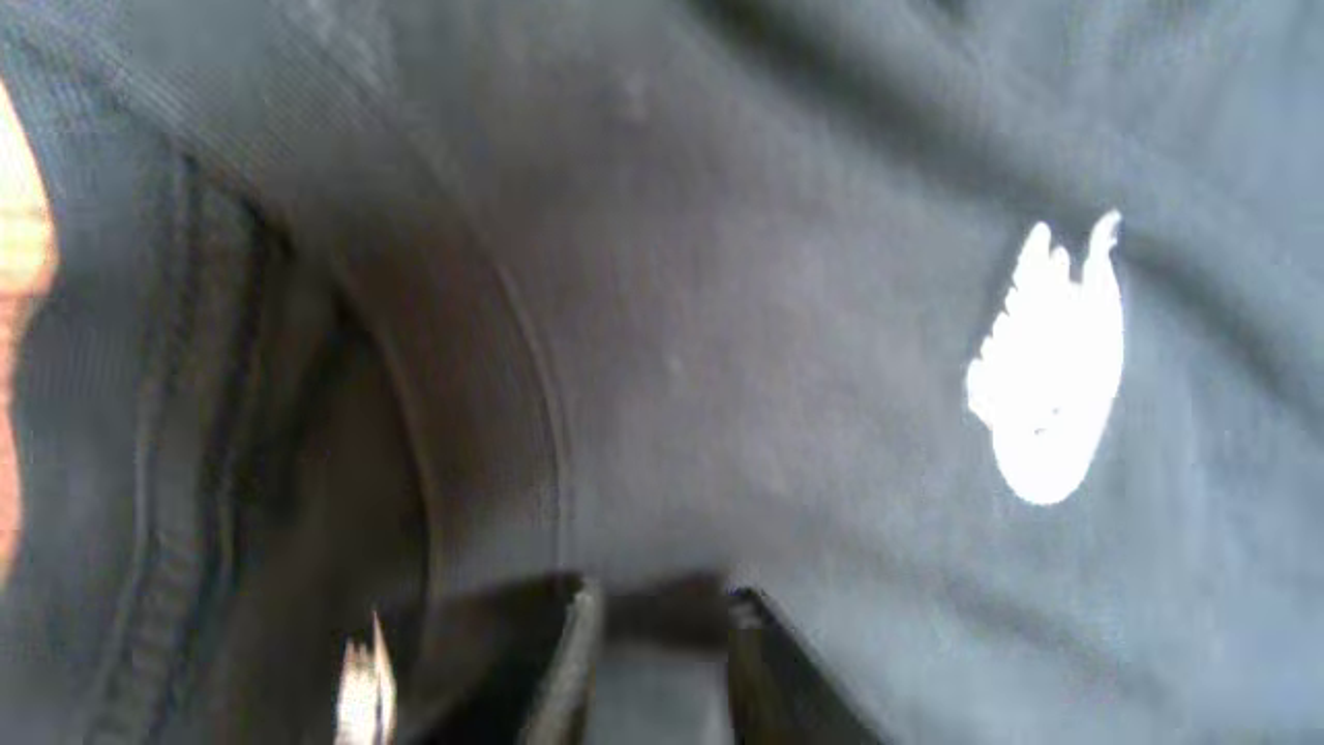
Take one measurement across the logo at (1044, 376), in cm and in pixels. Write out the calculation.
Real span: about 4.8 cm
Edge pixels: (1003, 480), (1110, 212)
Span in pixels = sqrt((1110 - 1003)^2 + (480 - 212)^2) = 289 px
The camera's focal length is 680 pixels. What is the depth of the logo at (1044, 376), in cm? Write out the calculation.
Distance from the camera = focal length * real span / span in pixels = 680 * 4.8 / 289 = 11.3 cm
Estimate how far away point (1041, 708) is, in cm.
12.4
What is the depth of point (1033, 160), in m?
0.108
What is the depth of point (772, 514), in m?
0.108
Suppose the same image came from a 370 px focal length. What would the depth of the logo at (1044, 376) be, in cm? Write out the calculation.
Distance from the camera = focal length * real span / span in pixels = 370 * 4.8 / 289 = 6.1 cm
